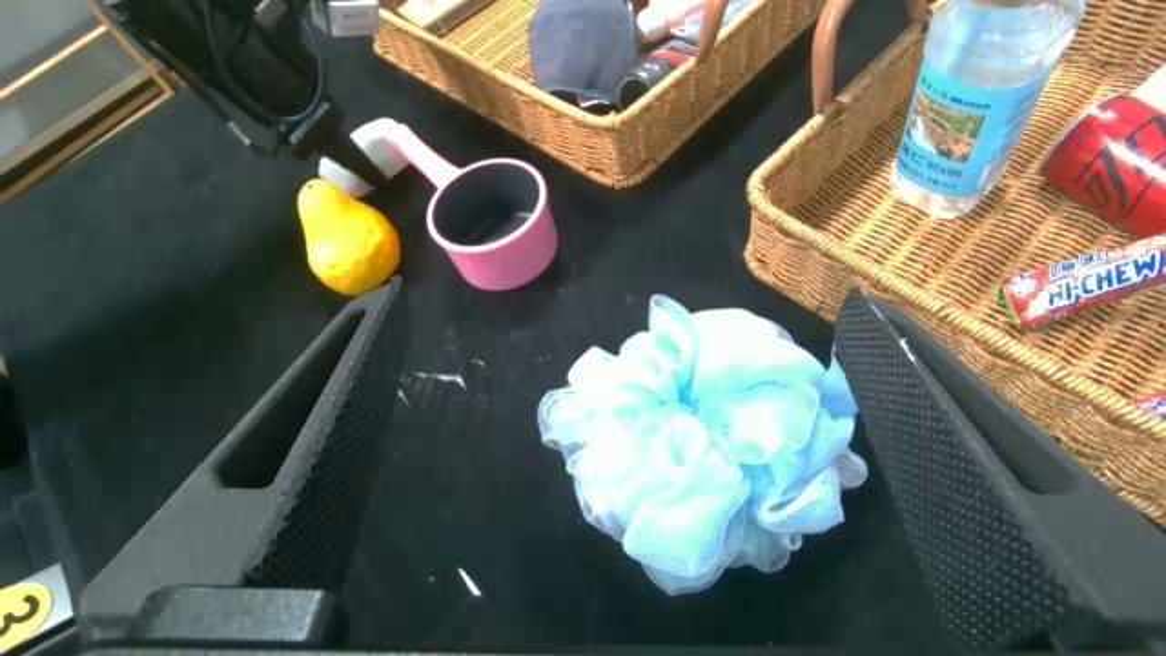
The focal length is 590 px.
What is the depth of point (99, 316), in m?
0.53
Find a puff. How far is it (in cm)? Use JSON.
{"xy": [702, 438], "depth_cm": 25.7}
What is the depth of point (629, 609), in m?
0.31
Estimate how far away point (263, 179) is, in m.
0.58
